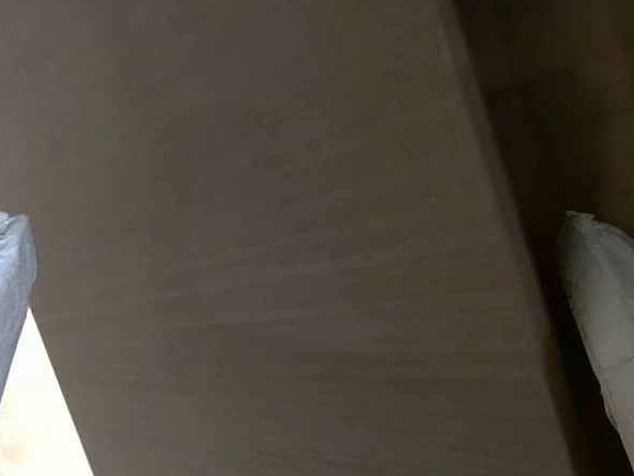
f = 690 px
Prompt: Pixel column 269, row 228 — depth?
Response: It's roughly 0.155 m from the lens.

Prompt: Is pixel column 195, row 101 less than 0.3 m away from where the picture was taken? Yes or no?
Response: Yes.

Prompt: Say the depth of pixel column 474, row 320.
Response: Roughly 0.124 m.

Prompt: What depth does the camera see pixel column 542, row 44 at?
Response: Roughly 0.119 m from the viewpoint.

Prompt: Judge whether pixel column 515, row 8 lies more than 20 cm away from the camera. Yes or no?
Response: No.

